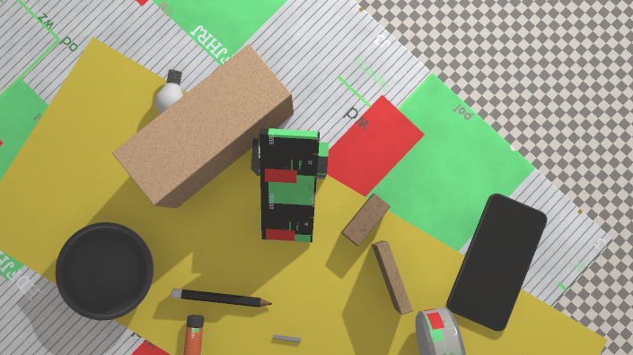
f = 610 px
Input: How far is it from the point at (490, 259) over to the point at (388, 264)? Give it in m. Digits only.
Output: 0.132
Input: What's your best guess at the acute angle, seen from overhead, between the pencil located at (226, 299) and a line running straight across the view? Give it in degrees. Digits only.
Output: 6
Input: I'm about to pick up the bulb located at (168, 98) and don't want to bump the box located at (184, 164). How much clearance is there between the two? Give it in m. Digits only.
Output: 0.014
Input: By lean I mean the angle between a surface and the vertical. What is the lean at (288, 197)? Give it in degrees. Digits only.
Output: 40
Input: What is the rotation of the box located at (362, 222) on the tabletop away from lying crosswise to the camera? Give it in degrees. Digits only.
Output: 51
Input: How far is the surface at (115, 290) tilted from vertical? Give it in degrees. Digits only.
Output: 90
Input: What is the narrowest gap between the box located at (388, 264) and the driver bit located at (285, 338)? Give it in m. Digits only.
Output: 0.112
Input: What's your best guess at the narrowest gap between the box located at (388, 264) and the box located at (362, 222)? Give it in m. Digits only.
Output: 0.012
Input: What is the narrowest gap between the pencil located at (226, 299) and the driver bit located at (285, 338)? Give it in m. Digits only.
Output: 0.034
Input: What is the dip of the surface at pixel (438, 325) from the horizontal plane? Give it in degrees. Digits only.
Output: 46
